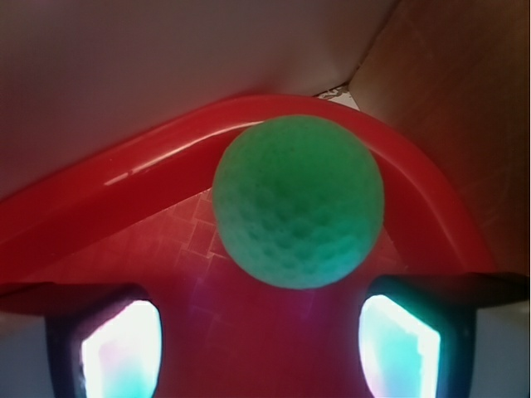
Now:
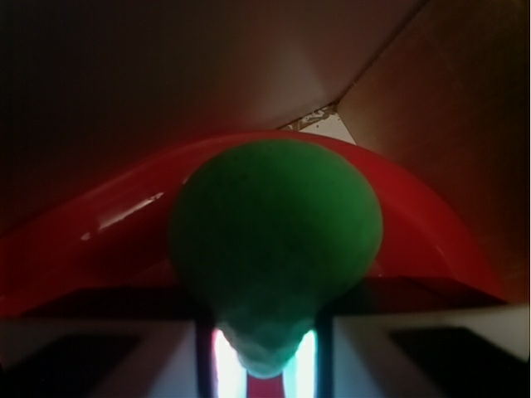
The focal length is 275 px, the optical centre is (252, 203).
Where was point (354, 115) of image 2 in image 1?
[362, 92]
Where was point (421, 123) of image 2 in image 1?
[408, 91]
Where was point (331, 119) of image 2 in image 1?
[343, 96]
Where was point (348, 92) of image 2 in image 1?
[356, 72]
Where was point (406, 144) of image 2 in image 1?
[400, 111]
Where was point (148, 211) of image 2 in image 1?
[193, 150]
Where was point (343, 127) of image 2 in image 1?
[353, 103]
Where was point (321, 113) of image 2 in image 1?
[335, 91]
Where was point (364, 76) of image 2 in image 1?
[367, 57]
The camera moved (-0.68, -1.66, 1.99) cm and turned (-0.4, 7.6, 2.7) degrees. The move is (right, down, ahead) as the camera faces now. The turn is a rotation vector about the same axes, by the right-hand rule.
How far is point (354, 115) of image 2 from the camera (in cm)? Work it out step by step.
In image 1: (362, 92)
Lens distortion: small
With the camera's turn undone = (362, 92) rotated by (0.4, -7.6, -2.7) degrees = (317, 90)
Disparity in x = 317 - 354 = -37 px
Pixels from centre = 317 - 252 = 65 px
Depth = (focal length · move right - pixels from centre · move ahead) / disparity = (275 · (-0.68) - 65 · 1.99) / (-37) = (-187 - 129.35) / (-37) = -316.35 / (-37) = 8.6 cm
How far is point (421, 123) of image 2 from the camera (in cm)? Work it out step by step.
In image 1: (408, 91)
Lens distortion: too large to triangulate
Depth ≈ 6.5 cm
